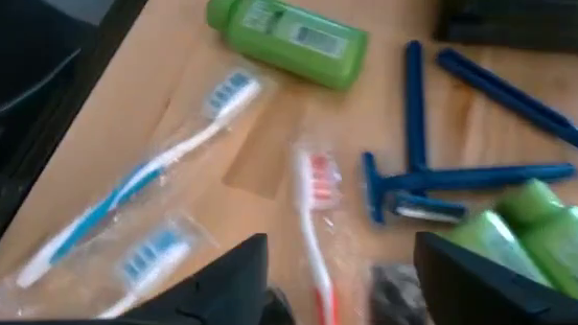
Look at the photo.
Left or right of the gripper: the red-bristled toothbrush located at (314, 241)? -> Left
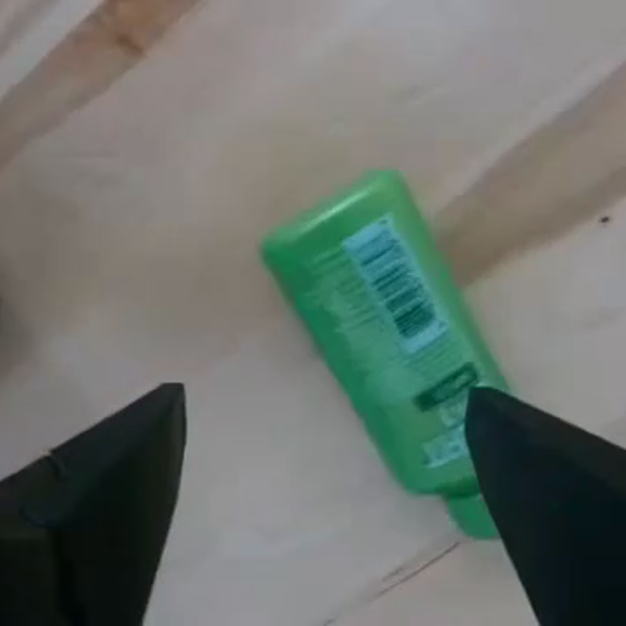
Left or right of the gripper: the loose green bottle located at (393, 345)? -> Right
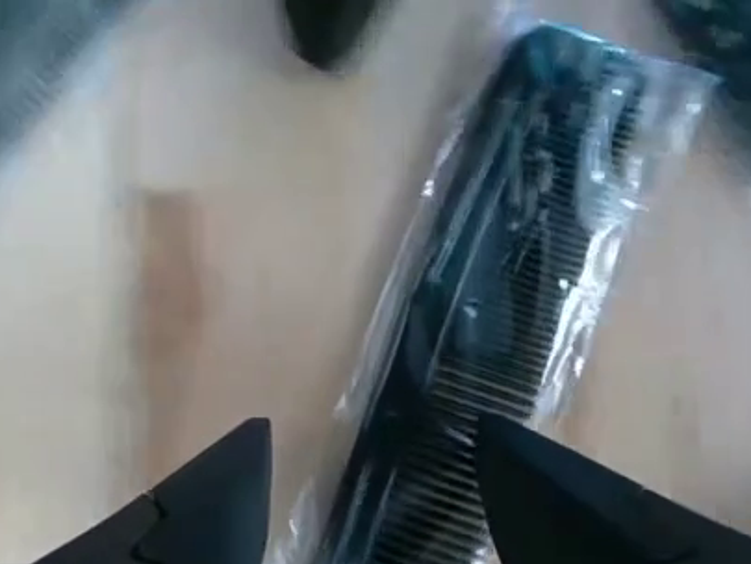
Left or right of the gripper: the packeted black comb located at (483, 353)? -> Right
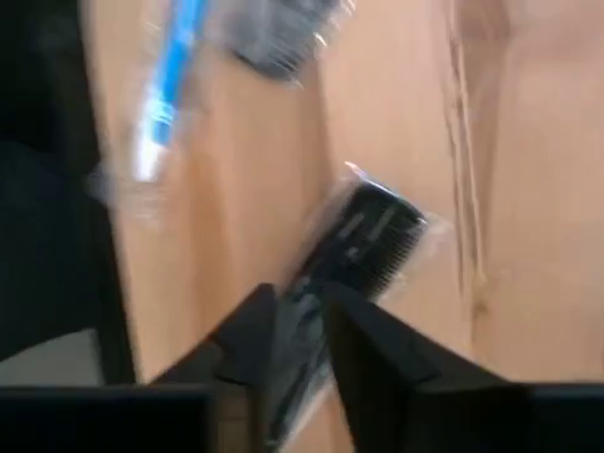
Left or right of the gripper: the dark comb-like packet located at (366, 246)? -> Right
